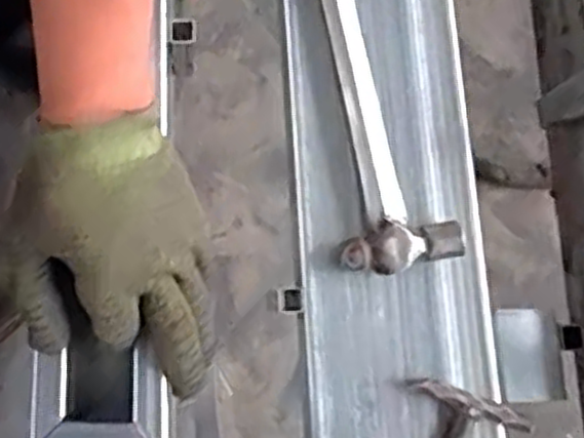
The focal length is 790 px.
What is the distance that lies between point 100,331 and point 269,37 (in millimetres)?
1017

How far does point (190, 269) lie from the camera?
0.47 metres

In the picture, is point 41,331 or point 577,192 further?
point 577,192

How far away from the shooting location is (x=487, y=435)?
63.7 centimetres

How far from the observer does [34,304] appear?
17.75 inches

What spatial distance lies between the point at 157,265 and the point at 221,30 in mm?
1038

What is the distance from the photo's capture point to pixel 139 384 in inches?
19.00

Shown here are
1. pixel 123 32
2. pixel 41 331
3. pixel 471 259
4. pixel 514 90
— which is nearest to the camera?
pixel 123 32

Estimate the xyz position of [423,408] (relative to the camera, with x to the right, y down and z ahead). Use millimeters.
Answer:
(98, 142, 640)

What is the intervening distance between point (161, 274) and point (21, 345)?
0.95 m

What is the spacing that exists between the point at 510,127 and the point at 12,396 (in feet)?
3.10

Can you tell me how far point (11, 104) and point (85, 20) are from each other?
3.484 feet

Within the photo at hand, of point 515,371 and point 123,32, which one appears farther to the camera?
point 515,371

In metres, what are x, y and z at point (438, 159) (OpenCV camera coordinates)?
(0.118, -0.051, 0.661)

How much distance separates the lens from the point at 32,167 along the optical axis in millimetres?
432

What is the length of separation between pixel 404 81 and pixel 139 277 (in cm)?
33.0

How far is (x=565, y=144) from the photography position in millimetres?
685

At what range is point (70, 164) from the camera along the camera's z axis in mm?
426

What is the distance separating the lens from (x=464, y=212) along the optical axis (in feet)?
2.14

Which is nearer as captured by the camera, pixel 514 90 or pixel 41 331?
pixel 41 331

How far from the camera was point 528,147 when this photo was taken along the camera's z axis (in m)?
1.39

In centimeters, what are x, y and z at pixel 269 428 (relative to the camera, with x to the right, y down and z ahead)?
(-4.0, 32.5, 130.3)

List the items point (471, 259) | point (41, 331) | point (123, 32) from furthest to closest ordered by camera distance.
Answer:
point (471, 259)
point (41, 331)
point (123, 32)
